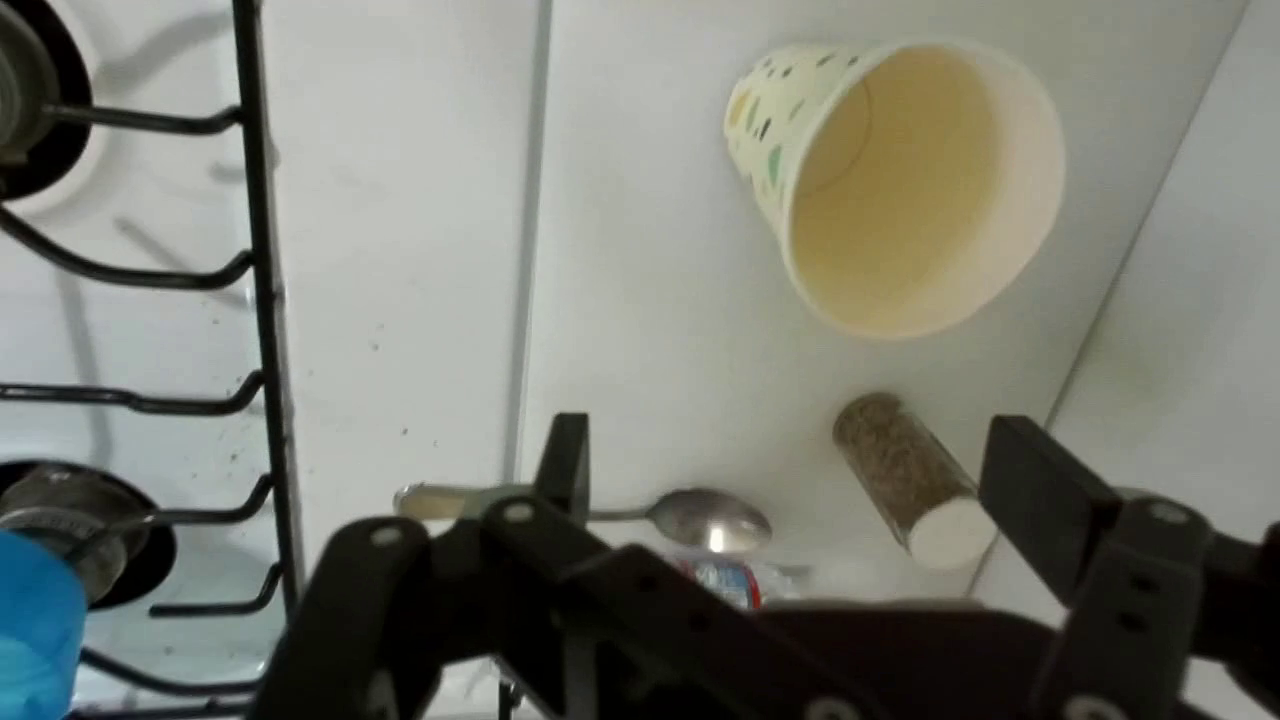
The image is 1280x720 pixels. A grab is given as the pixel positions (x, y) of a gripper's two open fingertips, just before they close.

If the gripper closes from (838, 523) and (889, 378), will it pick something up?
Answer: No

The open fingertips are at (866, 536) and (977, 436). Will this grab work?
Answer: Yes

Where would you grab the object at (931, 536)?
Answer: [[860, 523], [982, 453]]

